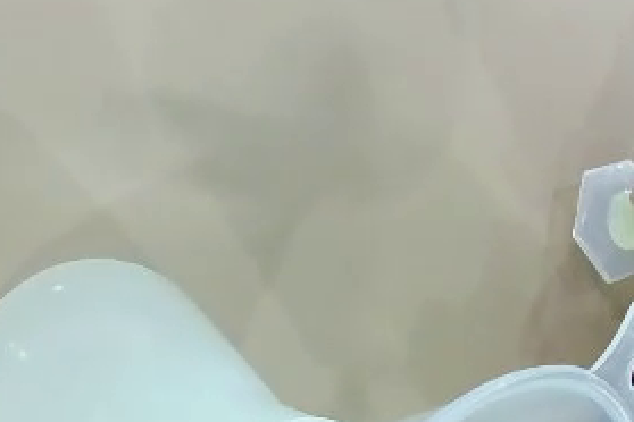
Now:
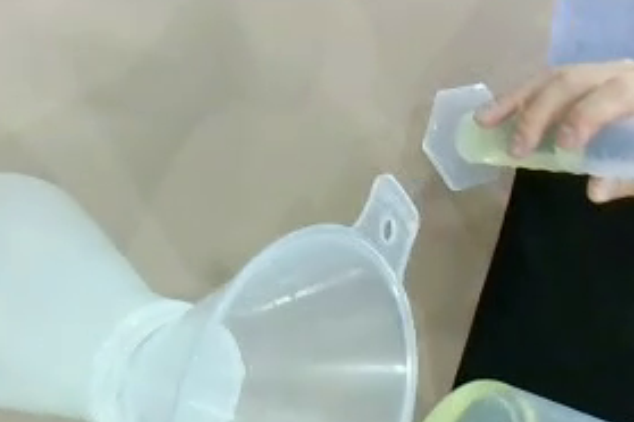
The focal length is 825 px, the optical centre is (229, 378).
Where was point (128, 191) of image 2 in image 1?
[239, 278]
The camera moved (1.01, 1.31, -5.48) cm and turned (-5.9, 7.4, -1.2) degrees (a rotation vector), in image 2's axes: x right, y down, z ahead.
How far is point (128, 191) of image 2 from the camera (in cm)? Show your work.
Match in image 1: (239, 278)
Lens distortion: small
Without the rotation = (239, 278) rotated by (5.9, -7.4, 1.2) degrees = (134, 188)
Parallax in x = 134 - 128 = 6 px, too small to triangulate
Depth by eye ≈ 39.6 cm
